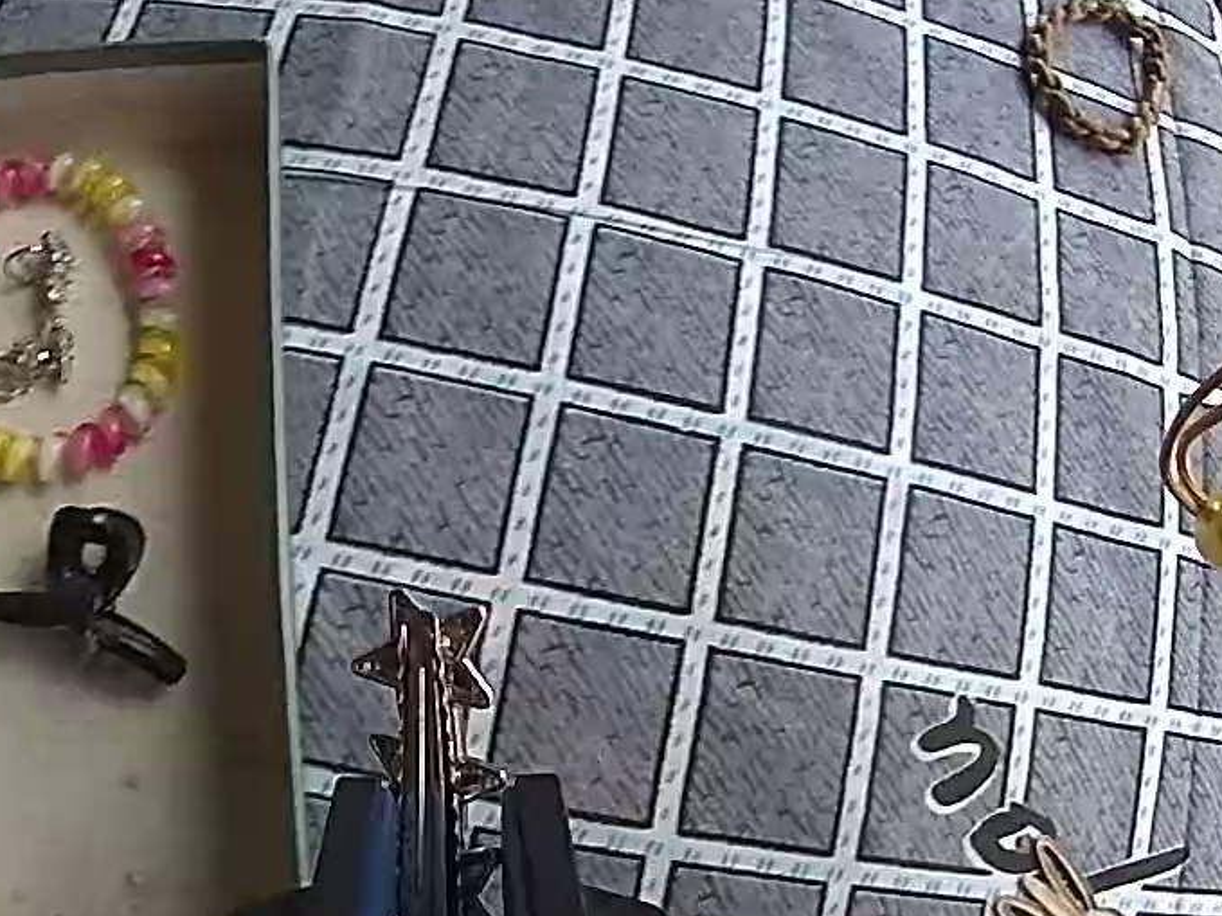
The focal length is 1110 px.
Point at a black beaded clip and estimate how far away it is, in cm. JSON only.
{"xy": [94, 540], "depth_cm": 19.6}
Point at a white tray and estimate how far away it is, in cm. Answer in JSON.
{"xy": [35, 857], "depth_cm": 19.8}
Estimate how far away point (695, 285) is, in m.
0.24
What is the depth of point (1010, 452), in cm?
23.7
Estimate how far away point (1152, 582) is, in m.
0.23
